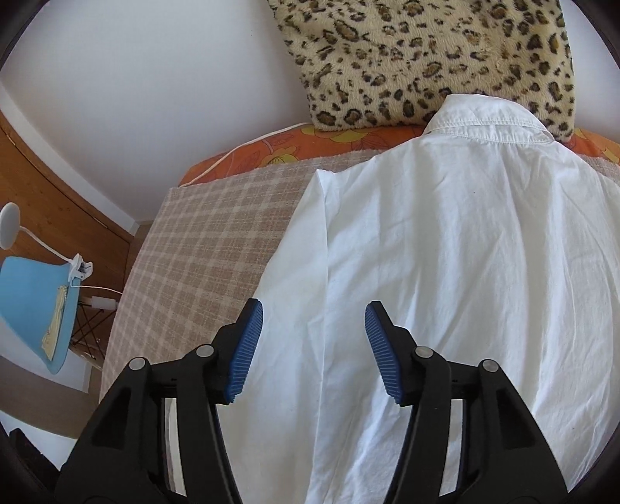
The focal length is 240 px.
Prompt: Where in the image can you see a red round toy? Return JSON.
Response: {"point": null}

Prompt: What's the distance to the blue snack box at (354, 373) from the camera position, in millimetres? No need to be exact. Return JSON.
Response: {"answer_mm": null}

Prompt: Is there a white shirt in this image? Return JSON.
Response: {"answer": true}

Prompt: Find a checked bed cover. Give the pixel, then the depth in millimetres. Return JSON.
Response: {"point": [202, 240], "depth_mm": 287}

